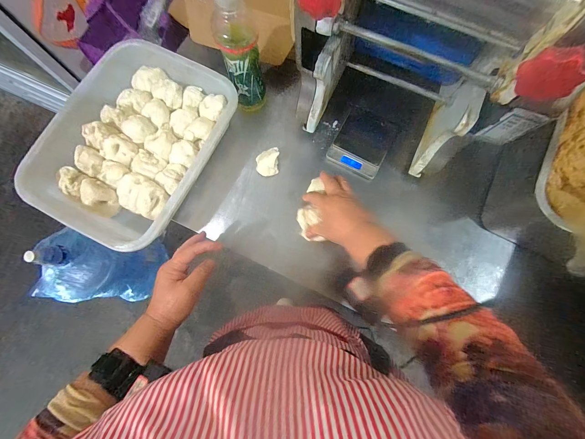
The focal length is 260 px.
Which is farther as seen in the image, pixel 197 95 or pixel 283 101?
pixel 283 101

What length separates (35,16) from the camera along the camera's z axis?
753 millimetres

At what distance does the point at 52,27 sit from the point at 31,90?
0.692 m

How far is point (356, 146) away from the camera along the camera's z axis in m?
0.542

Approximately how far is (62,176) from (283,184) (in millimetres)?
390

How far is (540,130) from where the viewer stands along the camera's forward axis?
0.415m

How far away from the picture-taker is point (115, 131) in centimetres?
48.1

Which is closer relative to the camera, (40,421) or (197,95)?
(40,421)

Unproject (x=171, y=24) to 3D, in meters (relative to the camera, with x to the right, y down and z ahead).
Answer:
(-0.278, -0.448, 0.602)

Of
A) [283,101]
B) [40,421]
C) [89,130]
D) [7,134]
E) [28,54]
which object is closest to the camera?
[40,421]

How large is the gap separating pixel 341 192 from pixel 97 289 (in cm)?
93.6

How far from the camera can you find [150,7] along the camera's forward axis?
67.2cm

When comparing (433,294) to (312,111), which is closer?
(433,294)

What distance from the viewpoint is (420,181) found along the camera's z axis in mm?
521

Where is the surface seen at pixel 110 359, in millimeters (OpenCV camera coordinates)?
(-217, 166, 312)

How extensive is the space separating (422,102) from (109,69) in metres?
0.590

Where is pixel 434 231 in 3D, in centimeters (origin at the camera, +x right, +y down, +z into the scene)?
(27.4, 2.2, 50.4)

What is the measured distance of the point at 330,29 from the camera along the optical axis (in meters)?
0.302

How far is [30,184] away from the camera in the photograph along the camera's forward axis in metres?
0.436

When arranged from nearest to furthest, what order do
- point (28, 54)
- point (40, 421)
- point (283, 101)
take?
point (40, 421)
point (283, 101)
point (28, 54)

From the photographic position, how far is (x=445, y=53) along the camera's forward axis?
415 millimetres

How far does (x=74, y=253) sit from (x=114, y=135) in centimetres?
62.3

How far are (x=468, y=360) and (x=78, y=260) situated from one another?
1.076m
